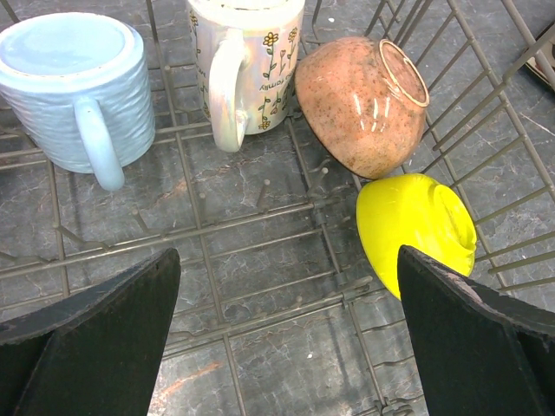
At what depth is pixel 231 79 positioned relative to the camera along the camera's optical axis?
0.25 meters

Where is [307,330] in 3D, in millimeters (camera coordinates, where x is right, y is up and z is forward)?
(28, -113, 345)

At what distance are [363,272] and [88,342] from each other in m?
0.32

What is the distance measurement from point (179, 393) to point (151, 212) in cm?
16.1

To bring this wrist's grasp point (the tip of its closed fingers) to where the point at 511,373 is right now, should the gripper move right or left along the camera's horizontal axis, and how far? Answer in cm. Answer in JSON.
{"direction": "right", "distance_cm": 4.1}

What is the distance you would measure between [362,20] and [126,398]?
1.662ft

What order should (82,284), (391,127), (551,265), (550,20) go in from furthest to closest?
(550,20), (551,265), (82,284), (391,127)

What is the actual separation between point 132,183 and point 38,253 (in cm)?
9.8

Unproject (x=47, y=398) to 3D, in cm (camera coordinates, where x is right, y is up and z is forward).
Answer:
(-4.2, -3.5, 6.9)

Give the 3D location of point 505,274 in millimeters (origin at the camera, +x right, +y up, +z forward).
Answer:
(248, -72, 396)

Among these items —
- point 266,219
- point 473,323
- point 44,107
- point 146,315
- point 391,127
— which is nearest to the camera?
point 473,323

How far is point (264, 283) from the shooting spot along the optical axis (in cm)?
35.3

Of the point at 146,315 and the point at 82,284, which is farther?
the point at 82,284

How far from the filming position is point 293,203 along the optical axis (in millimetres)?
383

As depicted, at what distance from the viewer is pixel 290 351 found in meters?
0.34

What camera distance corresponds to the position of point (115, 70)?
25.2 centimetres

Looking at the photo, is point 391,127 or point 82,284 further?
point 82,284

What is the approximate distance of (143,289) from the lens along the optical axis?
113mm

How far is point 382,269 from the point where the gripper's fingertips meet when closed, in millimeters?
142

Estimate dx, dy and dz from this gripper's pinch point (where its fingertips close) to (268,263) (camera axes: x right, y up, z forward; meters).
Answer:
(-0.012, -0.034, 0.210)

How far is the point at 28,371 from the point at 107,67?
0.23m

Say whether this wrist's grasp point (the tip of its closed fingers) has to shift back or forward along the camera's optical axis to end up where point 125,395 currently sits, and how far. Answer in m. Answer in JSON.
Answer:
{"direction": "back", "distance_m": 0.049}

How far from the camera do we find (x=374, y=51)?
287mm

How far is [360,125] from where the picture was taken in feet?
0.92

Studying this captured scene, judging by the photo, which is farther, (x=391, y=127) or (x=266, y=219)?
(x=266, y=219)

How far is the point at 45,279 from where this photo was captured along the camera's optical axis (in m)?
0.32
